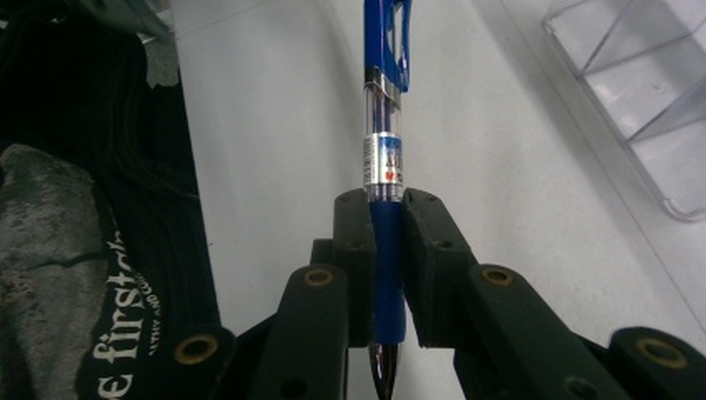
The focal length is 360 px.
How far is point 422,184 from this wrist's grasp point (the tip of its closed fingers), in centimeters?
7.8

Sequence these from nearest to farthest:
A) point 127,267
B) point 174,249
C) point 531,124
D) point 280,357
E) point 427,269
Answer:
point 280,357
point 427,269
point 531,124
point 127,267
point 174,249

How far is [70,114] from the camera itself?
0.811 feet

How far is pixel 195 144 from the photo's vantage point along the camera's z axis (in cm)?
21.5

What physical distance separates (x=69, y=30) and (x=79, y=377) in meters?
0.233

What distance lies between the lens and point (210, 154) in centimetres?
21.1

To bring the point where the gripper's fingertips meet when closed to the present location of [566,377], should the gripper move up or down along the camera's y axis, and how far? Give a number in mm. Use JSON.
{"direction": "down", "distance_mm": 16}

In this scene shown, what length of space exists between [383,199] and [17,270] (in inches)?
7.45

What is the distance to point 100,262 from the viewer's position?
0.651ft

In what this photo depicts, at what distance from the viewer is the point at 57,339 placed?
0.174 metres

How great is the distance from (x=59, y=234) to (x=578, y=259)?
0.256 metres

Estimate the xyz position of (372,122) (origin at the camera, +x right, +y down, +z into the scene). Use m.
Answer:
(0.005, -0.019, 0.092)

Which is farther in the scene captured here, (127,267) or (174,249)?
(174,249)

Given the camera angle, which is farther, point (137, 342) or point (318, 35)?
point (318, 35)

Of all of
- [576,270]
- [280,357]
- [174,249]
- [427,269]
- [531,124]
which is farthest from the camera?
[174,249]

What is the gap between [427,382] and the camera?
0.157m

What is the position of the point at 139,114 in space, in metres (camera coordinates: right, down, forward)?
(-0.147, -0.059, 0.248)

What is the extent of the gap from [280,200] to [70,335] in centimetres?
12.2

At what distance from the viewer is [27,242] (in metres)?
0.176

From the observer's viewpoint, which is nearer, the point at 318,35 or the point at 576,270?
the point at 576,270

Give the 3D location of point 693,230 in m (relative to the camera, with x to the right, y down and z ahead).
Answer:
(0.148, 0.014, 0.156)

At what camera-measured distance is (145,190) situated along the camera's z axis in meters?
0.244

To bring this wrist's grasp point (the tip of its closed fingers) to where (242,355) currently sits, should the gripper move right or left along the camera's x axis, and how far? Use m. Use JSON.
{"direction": "left", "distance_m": 0.026}

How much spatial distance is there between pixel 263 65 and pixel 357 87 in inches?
2.45

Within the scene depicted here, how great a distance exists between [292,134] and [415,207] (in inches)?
5.27

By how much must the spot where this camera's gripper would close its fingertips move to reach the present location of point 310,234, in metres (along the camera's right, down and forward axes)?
(-0.030, 0.011, 0.074)

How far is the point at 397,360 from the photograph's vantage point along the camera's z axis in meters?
0.088
